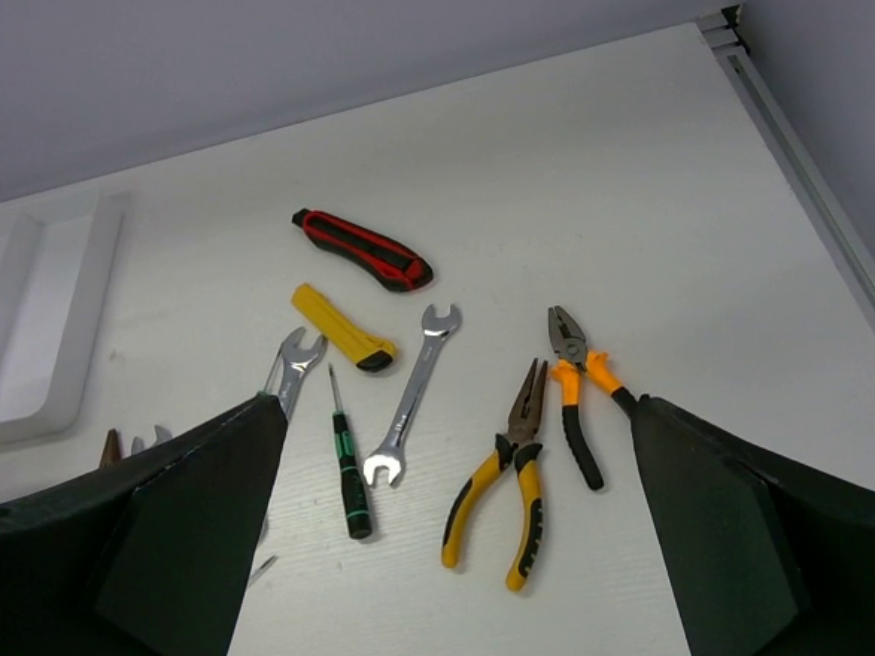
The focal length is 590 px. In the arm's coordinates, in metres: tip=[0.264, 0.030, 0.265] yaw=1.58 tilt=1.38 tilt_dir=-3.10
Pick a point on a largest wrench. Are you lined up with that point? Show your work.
Largest wrench: pixel (437, 328)
Where the gripper would land if lowered straight down: (540, 561)
Gap right in the picture ≈ -0.069 m
Gap up in the picture ≈ 0.180 m
Picture right, in the arm's axes = (cos(yaw), sin(yaw)) = (cos(1.58), sin(1.58)) = (-0.009, 1.000)
Picture up, in the arm's axes = (-sin(yaw), cos(yaw)) = (-1.000, -0.009)
Move = gap right × picture right + gap up × picture up = -0.069 × (-0.009, 1.000) + 0.180 × (-1.000, -0.009) = (-0.179, -0.071) m
Goal = tip + move = (0.264, 0.030) + (-0.179, -0.071) = (0.085, -0.041) m
Length of the move = √((-0.179)² + (-0.071)²) = 0.193 m
Lined up (within 0.02 m)? 0.193 ≥ 0.02, so no
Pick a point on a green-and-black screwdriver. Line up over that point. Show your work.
Green-and-black screwdriver: pixel (351, 482)
Where the gripper would land if lowered straight down: (540, 561)
Gap right in the picture ≈ -0.128 m
Gap up in the picture ≈ 0.055 m
Picture right, in the arm's axes = (cos(yaw), sin(yaw)) = (cos(1.58), sin(1.58)) = (-0.009, 1.000)
Picture up, in the arm's axes = (-sin(yaw), cos(yaw)) = (-1.000, -0.009)
Move = gap right × picture right + gap up × picture up = -0.128 × (-0.009, 1.000) + 0.055 × (-1.000, -0.009) = (-0.054, -0.128) m
Goal = tip + move = (0.264, 0.030) + (-0.054, -0.128) = (0.210, -0.098) m
Length of the move = √((-0.054)² + (-0.128)²) = 0.139 m
Lined up before moving (within 0.02 m)? 0.139 ≥ 0.02, so no
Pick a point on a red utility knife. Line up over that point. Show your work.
Red utility knife: pixel (401, 270)
Where the gripper would land if lowered straight down: (540, 561)
Gap right in the picture ≈ -0.098 m
Gap up in the picture ≈ 0.232 m
Picture right, in the arm's axes = (cos(yaw), sin(yaw)) = (cos(1.58), sin(1.58)) = (-0.009, 1.000)
Picture up, in the arm's axes = (-sin(yaw), cos(yaw)) = (-1.000, -0.009)
Move = gap right × picture right + gap up × picture up = -0.098 × (-0.009, 1.000) + 0.232 × (-1.000, -0.009) = (-0.231, -0.100) m
Goal = tip + move = (0.264, 0.030) + (-0.231, -0.100) = (0.033, -0.070) m
Length of the move = √((-0.231)² + (-0.100)²) = 0.252 m
Lined up before moving (within 0.02 m)? 0.252 ≥ 0.02, so no
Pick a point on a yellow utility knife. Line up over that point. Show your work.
Yellow utility knife: pixel (371, 352)
Where the gripper would land if lowered straight down: (540, 561)
Gap right in the picture ≈ -0.120 m
Gap up in the picture ≈ 0.157 m
Picture right, in the arm's axes = (cos(yaw), sin(yaw)) = (cos(1.58), sin(1.58)) = (-0.009, 1.000)
Picture up, in the arm's axes = (-sin(yaw), cos(yaw)) = (-1.000, -0.009)
Move = gap right × picture right + gap up × picture up = -0.120 × (-0.009, 1.000) + 0.157 × (-1.000, -0.009) = (-0.156, -0.121) m
Goal = tip + move = (0.264, 0.030) + (-0.156, -0.121) = (0.108, -0.091) m
Length of the move = √((-0.156)² + (-0.121)²) = 0.197 m
Lined up before moving (within 0.02 m)? 0.197 ≥ 0.02, so no
